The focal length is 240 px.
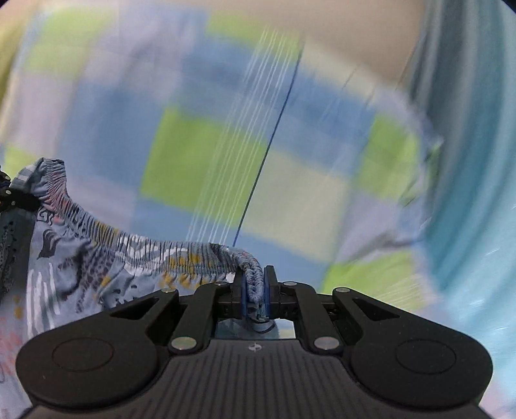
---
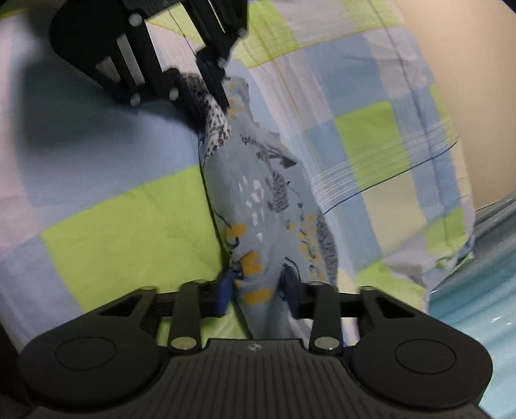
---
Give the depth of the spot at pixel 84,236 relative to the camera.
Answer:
Roughly 96 mm
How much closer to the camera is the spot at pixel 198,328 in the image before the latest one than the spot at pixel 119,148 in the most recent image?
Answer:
64 mm
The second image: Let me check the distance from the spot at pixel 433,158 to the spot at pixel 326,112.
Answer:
Roughly 291 mm
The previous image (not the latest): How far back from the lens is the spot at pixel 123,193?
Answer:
Roughly 304 mm
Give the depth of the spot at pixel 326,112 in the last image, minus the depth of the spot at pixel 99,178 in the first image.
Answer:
171 mm
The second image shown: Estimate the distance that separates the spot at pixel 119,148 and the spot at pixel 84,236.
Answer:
Roughly 59 mm
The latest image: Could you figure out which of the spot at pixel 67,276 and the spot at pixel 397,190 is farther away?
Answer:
The spot at pixel 397,190
